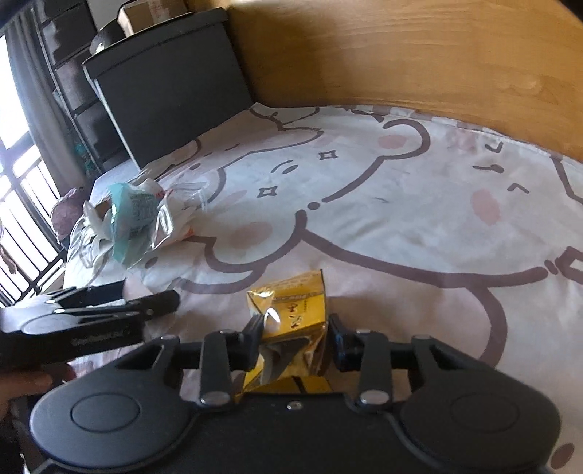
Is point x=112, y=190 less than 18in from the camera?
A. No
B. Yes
B
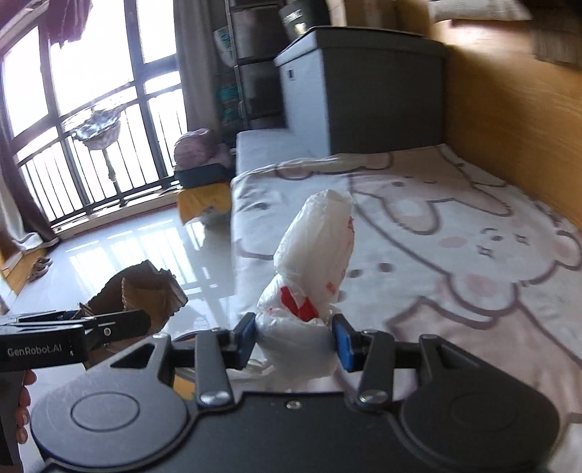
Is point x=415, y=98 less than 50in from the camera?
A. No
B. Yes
B
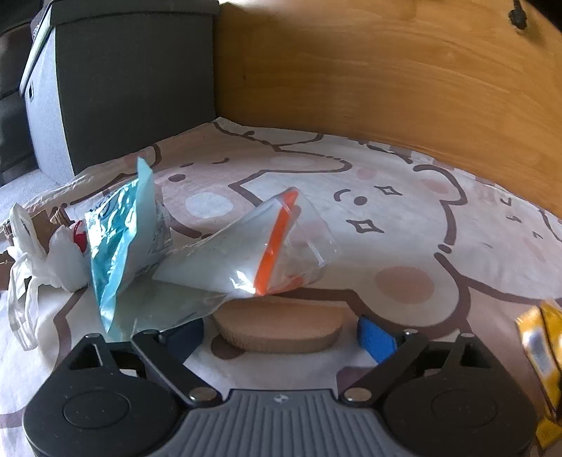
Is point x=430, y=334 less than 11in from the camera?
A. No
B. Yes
B
